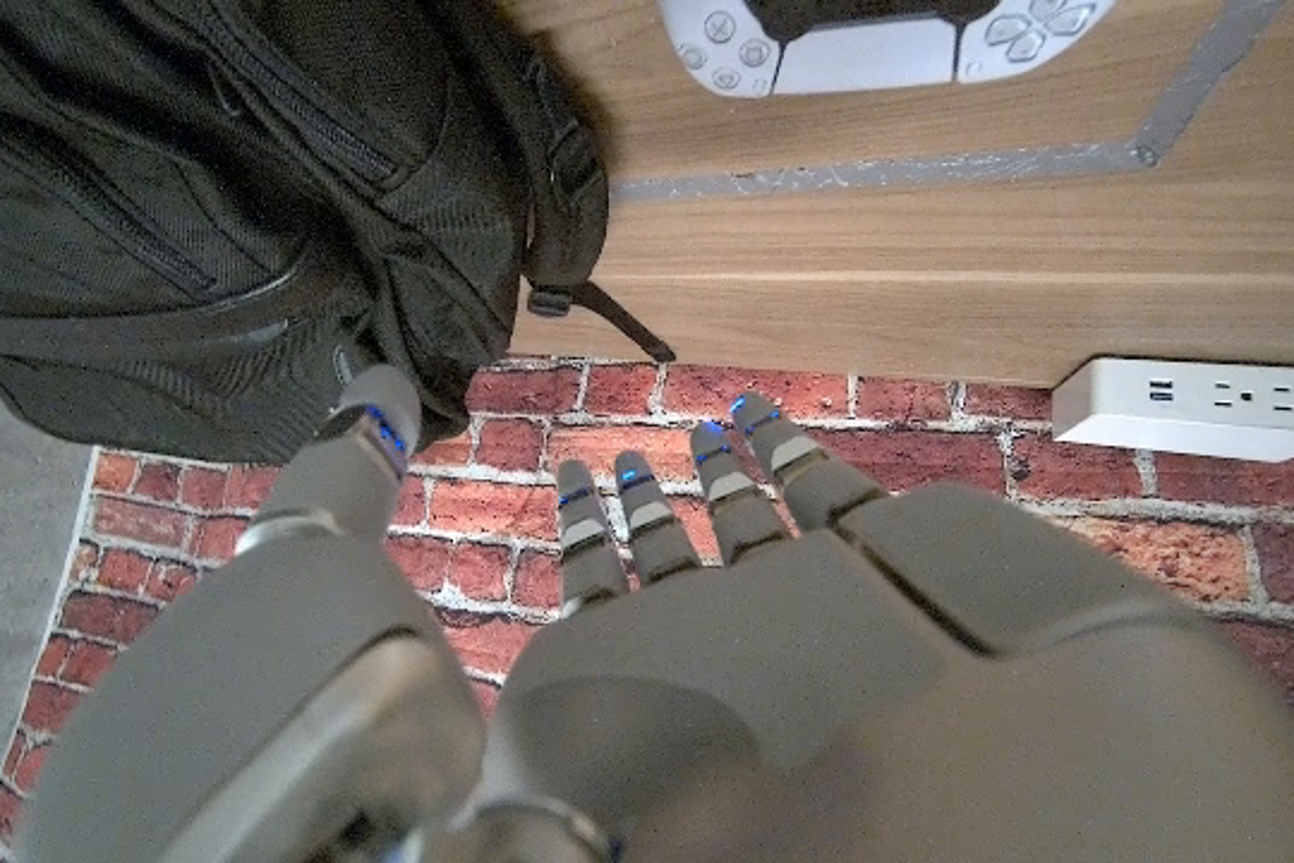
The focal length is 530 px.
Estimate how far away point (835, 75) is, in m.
0.20
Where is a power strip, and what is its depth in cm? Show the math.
Position in the image: (1204, 401)
Endpoints: (1202, 454), (1206, 363)
Span in the image = sqrt((1206 - 1202)^2 + (454 - 363)^2) = 91 px
Real span: about 7.1 cm
Distance from the camera = focal length * real span / span in the image = 530 * 7.1 / 91 = 41.4 cm
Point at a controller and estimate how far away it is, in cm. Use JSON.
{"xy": [880, 39], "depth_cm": 18.5}
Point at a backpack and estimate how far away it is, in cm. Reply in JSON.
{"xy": [161, 216], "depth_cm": 19.2}
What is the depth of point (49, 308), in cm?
23.2
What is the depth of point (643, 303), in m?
0.49
